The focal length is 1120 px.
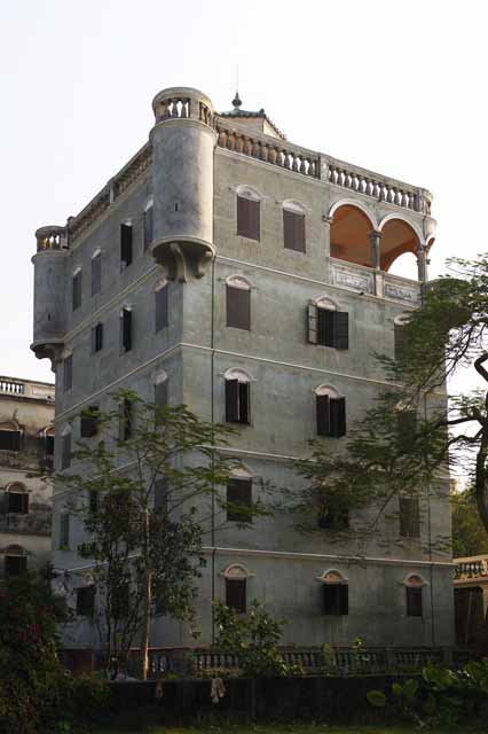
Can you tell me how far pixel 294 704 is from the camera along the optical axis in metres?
19.0

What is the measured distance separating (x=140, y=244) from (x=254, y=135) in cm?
461

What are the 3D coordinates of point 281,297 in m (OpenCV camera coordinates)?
(1.07, -1.99, 31.95)

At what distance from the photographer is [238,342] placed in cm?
3072

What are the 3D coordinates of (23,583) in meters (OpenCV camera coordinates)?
(-5.77, 5.65, 29.17)

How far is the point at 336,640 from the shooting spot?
101ft

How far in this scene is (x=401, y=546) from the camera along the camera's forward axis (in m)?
33.1

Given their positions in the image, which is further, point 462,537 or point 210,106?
point 462,537

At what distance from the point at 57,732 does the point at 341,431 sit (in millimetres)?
17897

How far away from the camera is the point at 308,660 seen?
85.6 ft

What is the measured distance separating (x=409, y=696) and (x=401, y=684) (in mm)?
1098

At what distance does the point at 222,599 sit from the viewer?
1125 inches

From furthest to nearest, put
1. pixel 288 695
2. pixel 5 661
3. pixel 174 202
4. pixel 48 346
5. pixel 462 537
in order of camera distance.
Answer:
1. pixel 462 537
2. pixel 48 346
3. pixel 174 202
4. pixel 288 695
5. pixel 5 661

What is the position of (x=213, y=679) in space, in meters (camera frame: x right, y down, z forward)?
(-0.49, 5.08, 18.17)

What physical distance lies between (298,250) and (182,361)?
5782mm

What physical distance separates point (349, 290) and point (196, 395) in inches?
269

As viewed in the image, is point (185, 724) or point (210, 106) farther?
point (210, 106)

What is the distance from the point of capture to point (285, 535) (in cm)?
3058

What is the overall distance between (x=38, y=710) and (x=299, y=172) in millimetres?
21523

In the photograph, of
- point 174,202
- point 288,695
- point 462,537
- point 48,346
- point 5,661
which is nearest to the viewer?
point 5,661

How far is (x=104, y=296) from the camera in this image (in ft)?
114

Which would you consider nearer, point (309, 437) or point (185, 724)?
point (185, 724)

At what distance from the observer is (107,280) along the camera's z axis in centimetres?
3466
